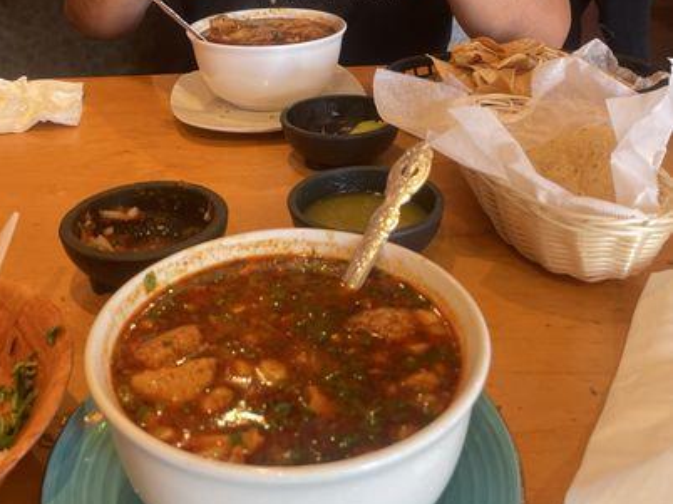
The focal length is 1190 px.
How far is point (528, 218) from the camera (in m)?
0.736
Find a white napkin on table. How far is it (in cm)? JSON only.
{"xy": [2, 106], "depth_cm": 101.4}
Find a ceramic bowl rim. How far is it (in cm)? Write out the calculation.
Location: (265, 471)
Opposite edges: (87, 370), (482, 384)
Size in pixels = sqrt((482 - 87)^2 + (384 - 370)^2) = 395 px
True size ≈ 16.5 cm
Depth = focal length * true size / size in pixels = 1190 * 16.5 / 395 = 49.7 cm
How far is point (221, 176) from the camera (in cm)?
91.3
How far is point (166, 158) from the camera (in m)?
0.954
